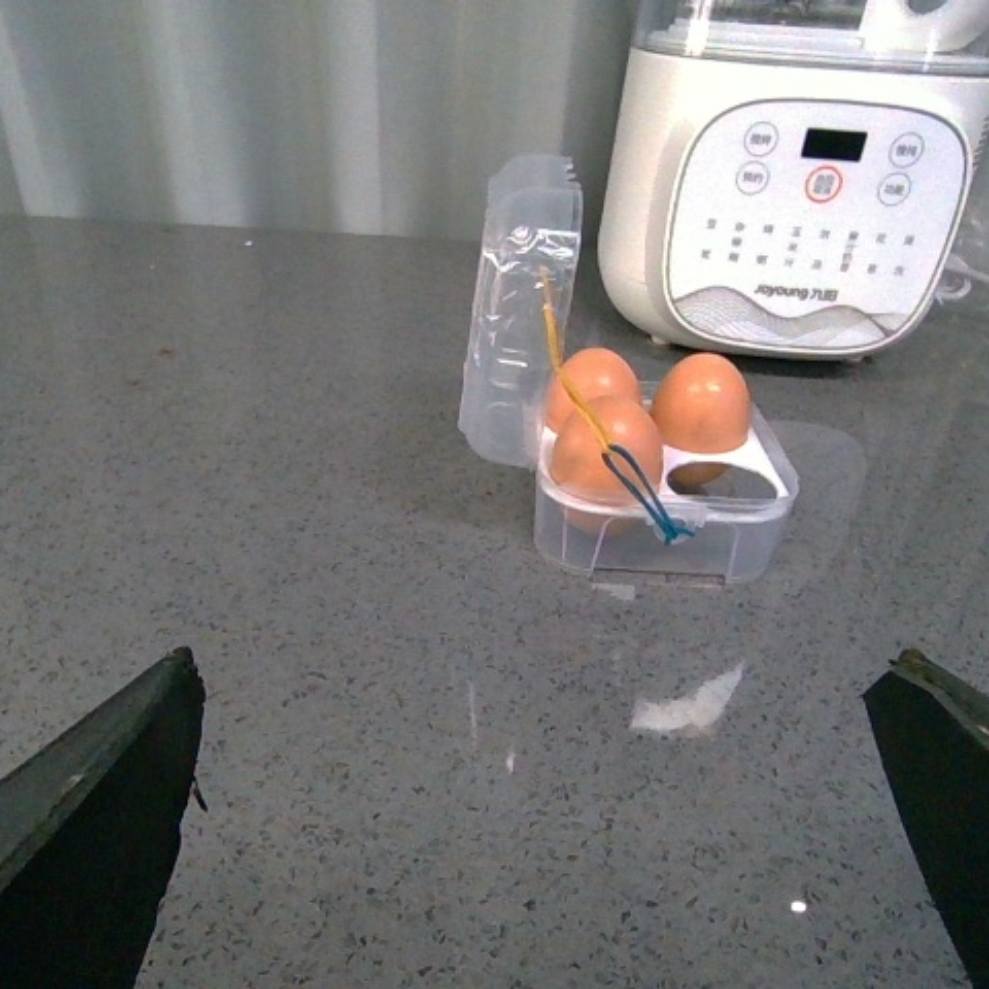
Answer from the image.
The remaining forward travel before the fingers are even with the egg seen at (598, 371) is 241 millimetres.
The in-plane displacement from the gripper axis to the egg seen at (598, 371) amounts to 47 millimetres right and 50 millimetres down.
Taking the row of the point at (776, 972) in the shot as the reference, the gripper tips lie above it.
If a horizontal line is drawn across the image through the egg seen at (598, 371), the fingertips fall below it.
